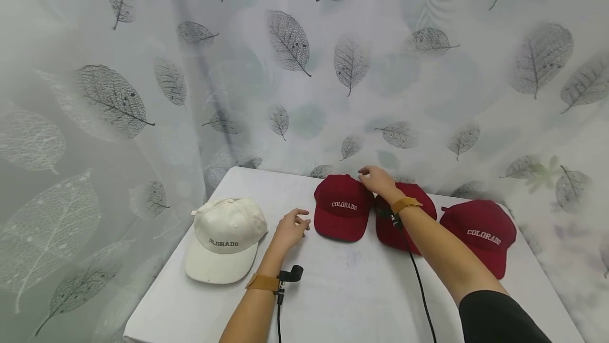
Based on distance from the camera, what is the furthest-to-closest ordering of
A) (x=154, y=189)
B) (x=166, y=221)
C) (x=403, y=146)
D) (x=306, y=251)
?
(x=403, y=146) > (x=306, y=251) > (x=166, y=221) > (x=154, y=189)

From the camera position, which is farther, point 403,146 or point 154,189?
point 403,146

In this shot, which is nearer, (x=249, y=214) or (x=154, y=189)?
(x=154, y=189)

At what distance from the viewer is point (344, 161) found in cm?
82.2

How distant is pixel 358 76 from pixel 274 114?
0.283 m

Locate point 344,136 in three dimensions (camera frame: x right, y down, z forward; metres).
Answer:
(0.138, -0.127, 0.738)

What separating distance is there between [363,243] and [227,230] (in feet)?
1.272

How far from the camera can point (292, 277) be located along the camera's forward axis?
1.684 feet

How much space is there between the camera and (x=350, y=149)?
0.756m

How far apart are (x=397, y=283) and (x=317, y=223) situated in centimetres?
27.1

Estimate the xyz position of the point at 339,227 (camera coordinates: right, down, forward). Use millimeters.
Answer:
(113, 190, 684)

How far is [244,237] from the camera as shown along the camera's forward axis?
576mm

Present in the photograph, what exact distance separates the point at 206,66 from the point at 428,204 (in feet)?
2.636

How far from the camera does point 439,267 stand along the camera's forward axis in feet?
1.374

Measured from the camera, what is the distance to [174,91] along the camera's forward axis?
1.665 feet

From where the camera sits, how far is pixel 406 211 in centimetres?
50.0

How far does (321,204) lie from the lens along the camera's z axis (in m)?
0.737

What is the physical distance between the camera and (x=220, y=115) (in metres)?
0.744

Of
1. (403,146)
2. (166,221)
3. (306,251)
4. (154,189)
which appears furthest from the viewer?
(403,146)

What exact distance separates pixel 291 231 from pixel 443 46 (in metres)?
0.597

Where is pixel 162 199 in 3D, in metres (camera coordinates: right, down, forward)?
(-0.333, 0.074, 0.535)

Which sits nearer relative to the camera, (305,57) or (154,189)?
(154,189)

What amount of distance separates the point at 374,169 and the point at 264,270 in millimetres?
410
